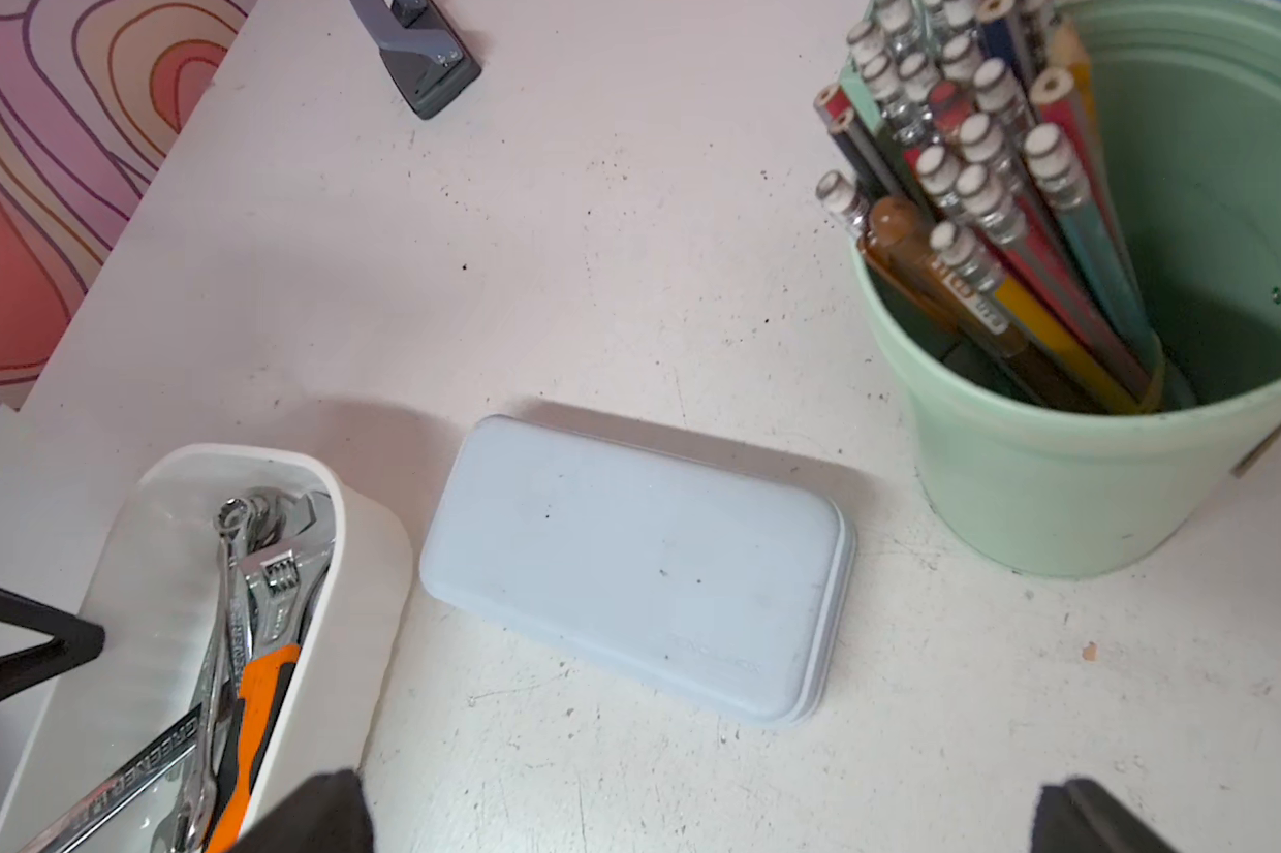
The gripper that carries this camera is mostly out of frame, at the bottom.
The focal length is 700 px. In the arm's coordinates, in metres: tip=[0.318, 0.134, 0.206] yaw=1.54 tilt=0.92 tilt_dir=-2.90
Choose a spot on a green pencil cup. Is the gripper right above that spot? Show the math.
Green pencil cup: pixel (1267, 137)
Spot straight below the gripper: (893, 775)
Offset right in the picture: about 0.116 m
Offset up in the picture: about 0.136 m
Picture right, in the arm's axes = (cos(yaw), sin(yaw)) = (cos(1.54), sin(1.54)) = (0.031, 1.000)
Picture up, in the arm's axes = (-sin(yaw), cos(yaw)) = (-1.000, 0.031)
Move = offset right * picture right + offset up * picture up = 0.116 * (0.031, 1.000) + 0.136 * (-1.000, 0.031) = (-0.132, 0.120) m
New position = tip + move = (0.318, 0.134) + (-0.132, 0.120) = (0.186, 0.254) m
Length of the move = sqrt((-0.132)^2 + 0.120^2) = 0.178 m
Lined up (within 0.02 m)? 0.178 >= 0.02, so no
